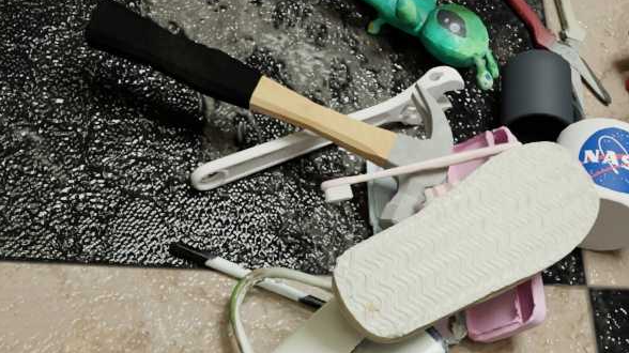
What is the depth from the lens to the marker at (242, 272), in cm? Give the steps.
Opposite edges: (169, 245), (323, 305)
True size parallel to the image plane: about 14.0 cm
Size in the image = sqrt((323 - 169)^2 + (305 - 245)^2) = 165 px
Focal length: about 980 px
Distance from the camera = focal length * true size / size in the image = 980 * 14.0 / 165 = 83.2 cm
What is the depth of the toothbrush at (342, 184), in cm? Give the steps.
Opposite edges: (323, 194), (515, 141)
True size parallel to the image plane: about 16.9 cm
Size in the image = sqrt((515 - 323)^2 + (194 - 141)^2) = 199 px
Distance from the camera = focal length * true size / size in the image = 980 * 16.9 / 199 = 83.2 cm
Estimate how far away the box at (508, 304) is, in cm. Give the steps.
Opposite edges: (458, 143), (537, 326)
True size parallel to the image plane: about 18.1 cm
Size in the image = sqrt((537 - 458)^2 + (326 - 143)^2) = 199 px
Distance from the camera = focal length * true size / size in the image = 980 * 18.1 / 199 = 89.1 cm
